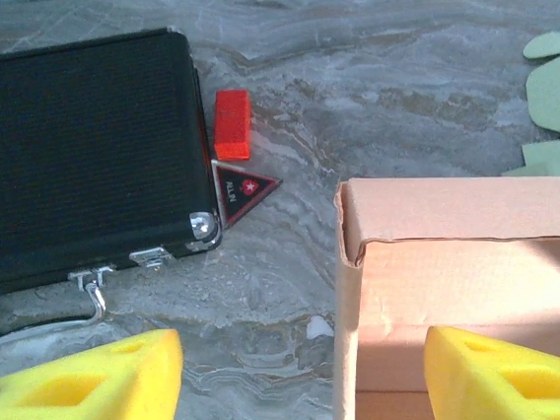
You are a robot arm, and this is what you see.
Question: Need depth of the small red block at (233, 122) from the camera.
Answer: 0.351 meters

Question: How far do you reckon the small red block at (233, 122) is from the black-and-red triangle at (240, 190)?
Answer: 0.062 meters

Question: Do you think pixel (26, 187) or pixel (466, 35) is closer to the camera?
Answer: pixel (26, 187)

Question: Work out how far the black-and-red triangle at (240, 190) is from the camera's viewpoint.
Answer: 0.351 meters

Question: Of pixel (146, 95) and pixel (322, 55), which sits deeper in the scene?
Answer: pixel (322, 55)

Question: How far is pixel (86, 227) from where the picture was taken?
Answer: 0.280 meters

